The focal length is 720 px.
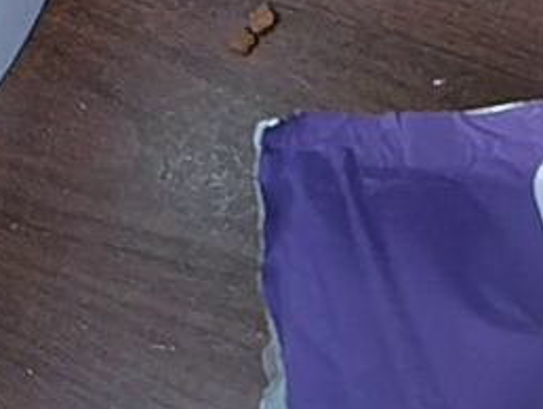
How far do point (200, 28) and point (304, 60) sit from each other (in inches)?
1.55

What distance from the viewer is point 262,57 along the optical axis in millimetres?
222

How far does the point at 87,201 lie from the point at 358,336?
17.1 centimetres

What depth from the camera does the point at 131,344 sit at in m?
0.220

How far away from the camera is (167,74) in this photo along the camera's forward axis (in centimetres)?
23.3

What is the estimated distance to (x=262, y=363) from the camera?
0.669 feet

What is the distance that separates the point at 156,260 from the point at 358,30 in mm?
93

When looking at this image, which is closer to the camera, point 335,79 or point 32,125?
point 335,79

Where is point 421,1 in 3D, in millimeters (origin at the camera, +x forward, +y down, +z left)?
(208, -62, -43)

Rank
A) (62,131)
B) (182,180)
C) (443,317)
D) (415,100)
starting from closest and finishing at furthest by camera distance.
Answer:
(443,317) → (415,100) → (182,180) → (62,131)

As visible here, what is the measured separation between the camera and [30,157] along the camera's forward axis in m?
0.248

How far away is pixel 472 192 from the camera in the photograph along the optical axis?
0.377 feet

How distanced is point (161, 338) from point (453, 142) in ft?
0.418

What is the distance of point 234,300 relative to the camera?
0.210 m

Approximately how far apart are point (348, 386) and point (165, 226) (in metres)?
0.154

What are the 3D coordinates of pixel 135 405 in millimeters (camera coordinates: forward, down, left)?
(216, 61, 44)

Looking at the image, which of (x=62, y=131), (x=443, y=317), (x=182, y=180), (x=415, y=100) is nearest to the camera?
(x=443, y=317)

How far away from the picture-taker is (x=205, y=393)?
208 millimetres

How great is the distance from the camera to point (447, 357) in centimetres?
7.7

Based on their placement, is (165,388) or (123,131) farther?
(123,131)

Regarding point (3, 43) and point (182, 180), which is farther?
point (3, 43)

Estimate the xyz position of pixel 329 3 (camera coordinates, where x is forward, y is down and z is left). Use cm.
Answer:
(21.8, -6.3, -1.6)

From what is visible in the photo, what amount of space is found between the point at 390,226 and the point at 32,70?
19.6 centimetres
